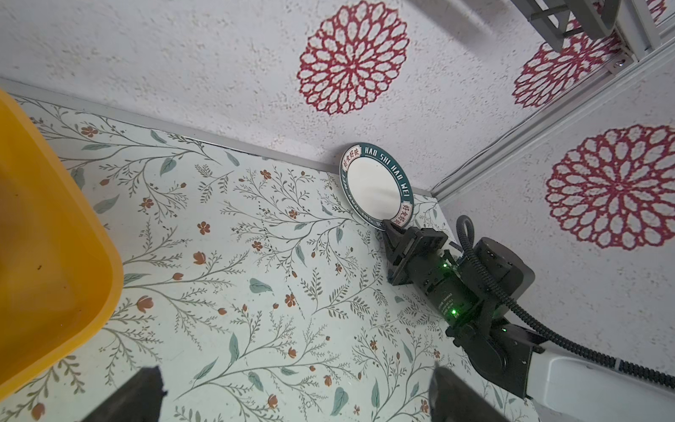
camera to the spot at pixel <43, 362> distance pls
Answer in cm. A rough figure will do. 15 cm
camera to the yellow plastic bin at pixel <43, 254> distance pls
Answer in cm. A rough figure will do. 22 cm
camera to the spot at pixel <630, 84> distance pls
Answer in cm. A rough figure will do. 61 cm
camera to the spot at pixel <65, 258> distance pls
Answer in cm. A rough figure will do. 23 cm
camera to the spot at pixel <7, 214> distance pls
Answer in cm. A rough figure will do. 22 cm
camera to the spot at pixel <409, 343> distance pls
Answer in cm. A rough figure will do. 46 cm
